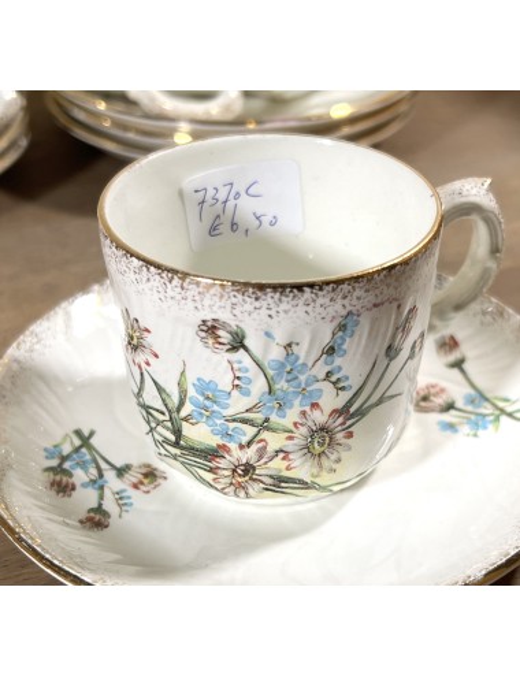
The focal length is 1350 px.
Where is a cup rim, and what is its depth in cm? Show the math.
Location: (267, 283)
Opposite edges: (97, 215), (439, 229)
Apparent size = sqrt((439 - 97)**2 + (229 - 215)**2) = 342 px
Actual size ~ 7.9 cm
Depth = focal length * actual size / apparent size = 1350 * 7.9 / 342 = 31.2 cm
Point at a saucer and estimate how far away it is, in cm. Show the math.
Location: (259, 117)
Opposite edges: (56, 122), (412, 111)
Apparent size = sqrt((412 - 56)**2 + (122 - 111)**2) = 356 px
Actual size ~ 12.0 cm
Depth = focal length * actual size / apparent size = 1350 * 12.0 / 356 = 45.5 cm
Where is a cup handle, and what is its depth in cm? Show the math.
Location: (479, 245)
Opposite edges: (446, 322), (481, 178)
Apparent size = sqrt((481 - 446)**2 + (322 - 178)**2) = 148 px
Actual size ~ 3.9 cm
Depth = focal length * actual size / apparent size = 1350 * 3.9 / 148 = 35.6 cm
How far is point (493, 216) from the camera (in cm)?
34.8
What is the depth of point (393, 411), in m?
0.330
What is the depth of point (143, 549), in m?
0.326
